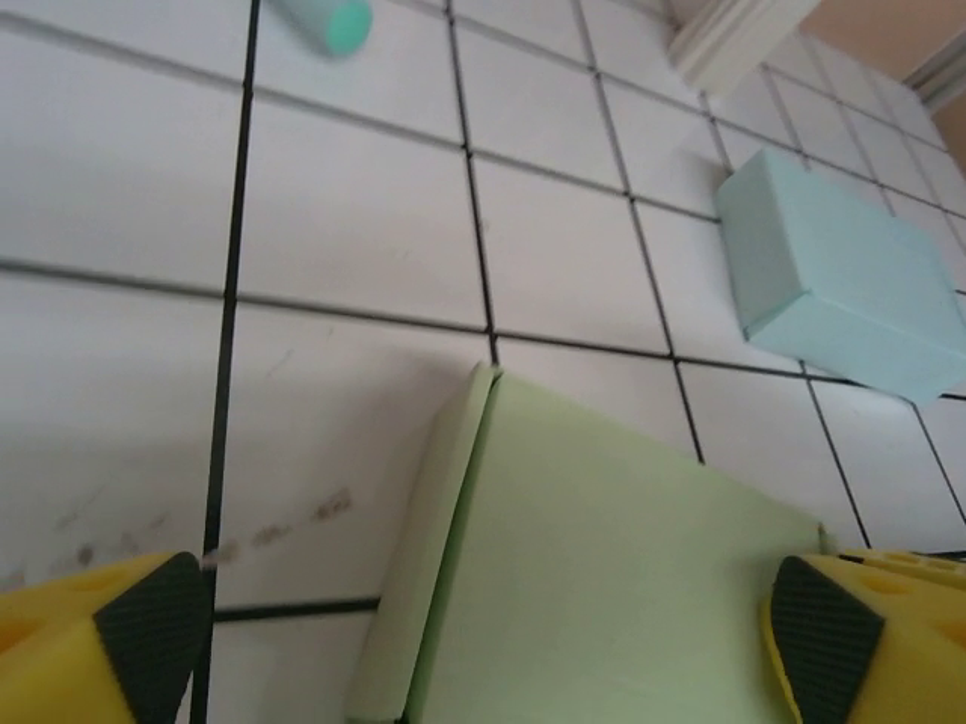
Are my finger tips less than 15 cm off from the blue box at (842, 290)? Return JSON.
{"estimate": false}
